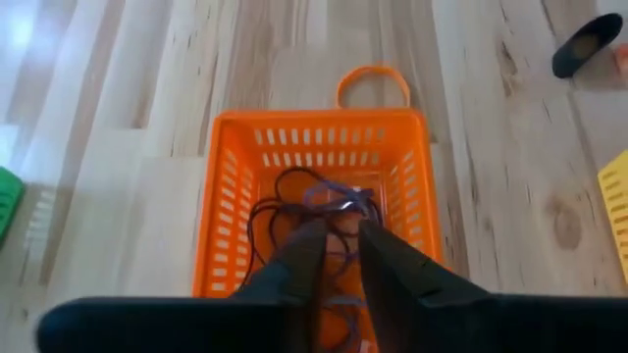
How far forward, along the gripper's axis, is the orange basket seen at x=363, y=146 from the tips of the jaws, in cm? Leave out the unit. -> 9.0
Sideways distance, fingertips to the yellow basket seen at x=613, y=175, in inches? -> 6.8 right
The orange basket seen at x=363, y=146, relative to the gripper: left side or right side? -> right
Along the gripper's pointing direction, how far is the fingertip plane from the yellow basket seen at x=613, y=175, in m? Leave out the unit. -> 0.087
